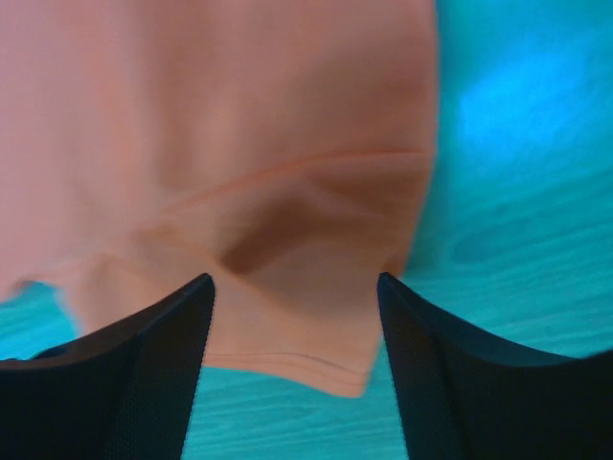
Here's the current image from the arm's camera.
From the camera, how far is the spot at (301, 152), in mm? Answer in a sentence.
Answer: The spot at (301, 152) sits 138 mm from the camera.
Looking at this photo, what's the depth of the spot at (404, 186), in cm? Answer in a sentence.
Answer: In camera coordinates, the spot at (404, 186) has a depth of 13.8 cm.
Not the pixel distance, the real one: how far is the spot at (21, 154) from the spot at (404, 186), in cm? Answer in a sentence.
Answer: The spot at (21, 154) and the spot at (404, 186) are 15.9 cm apart.
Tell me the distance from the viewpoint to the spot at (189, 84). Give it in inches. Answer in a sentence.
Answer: The spot at (189, 84) sits 5.2 in from the camera.
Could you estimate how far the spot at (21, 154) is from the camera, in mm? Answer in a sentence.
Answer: The spot at (21, 154) sits 158 mm from the camera.
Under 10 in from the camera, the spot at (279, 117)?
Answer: yep
